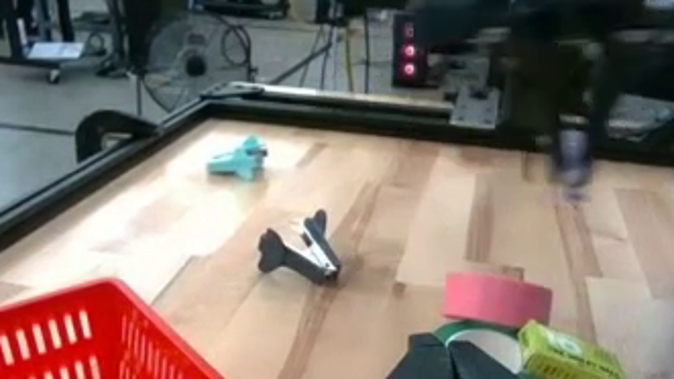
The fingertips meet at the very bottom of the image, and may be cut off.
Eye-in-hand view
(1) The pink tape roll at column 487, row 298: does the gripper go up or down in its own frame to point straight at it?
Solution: Go down.
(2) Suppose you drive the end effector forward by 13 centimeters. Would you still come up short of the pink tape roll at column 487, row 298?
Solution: yes
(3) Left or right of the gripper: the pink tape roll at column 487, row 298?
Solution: It's right for the pink tape roll at column 487, row 298.
